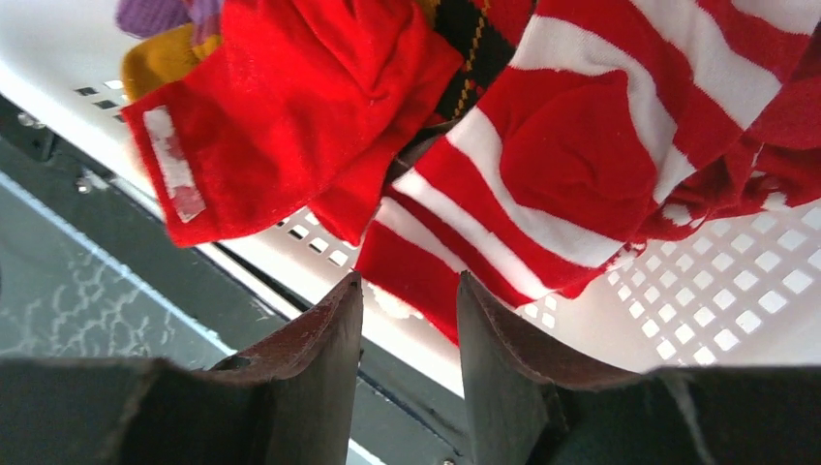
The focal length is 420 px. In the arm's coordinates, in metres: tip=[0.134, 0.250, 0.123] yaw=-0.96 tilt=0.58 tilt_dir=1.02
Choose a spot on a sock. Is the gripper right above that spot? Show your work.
Sock: pixel (294, 115)
Going straight down, the gripper lands at: (419, 262)
Gap right in the image ≈ -0.049 m
Gap up in the image ≈ 0.054 m
Image right, in the arm's axes = (cos(yaw), sin(yaw)) = (cos(-0.96), sin(-0.96)) = (0.574, -0.819)
Image up, in the arm's axes = (-sin(yaw), cos(yaw)) = (0.819, 0.574)
Move = gap right × image right + gap up × image up = -0.049 × (0.574, -0.819) + 0.054 × (0.819, 0.574) = (0.016, 0.071) m
Goal = tip + move = (0.134, 0.250) + (0.016, 0.071) = (0.150, 0.321) m
Distance to move = √(0.016² + 0.071²) = 0.073 m
Lined up (within 0.02 m)? 0.073 ≥ 0.02, so no
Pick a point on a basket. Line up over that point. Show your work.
Basket: pixel (711, 302)
Going straight down, the gripper lands at: (419, 262)
Gap right in the image ≈ 0.117 m
Gap up in the image ≈ -0.018 m
Image right, in the arm's axes = (cos(yaw), sin(yaw)) = (cos(-0.96), sin(-0.96)) = (0.574, -0.819)
Image up, in the arm's axes = (-sin(yaw), cos(yaw)) = (0.819, 0.574)
Move = gap right × image right + gap up × image up = 0.117 × (0.574, -0.819) + (-0.018) × (0.819, 0.574) = (0.052, -0.106) m
Goal = tip + move = (0.134, 0.250) + (0.052, -0.106) = (0.186, 0.144) m
Distance to move = √(0.052² + (-0.106)²) = 0.118 m
Lined up before the move (within 0.02 m)? 0.118 ≥ 0.02, so no
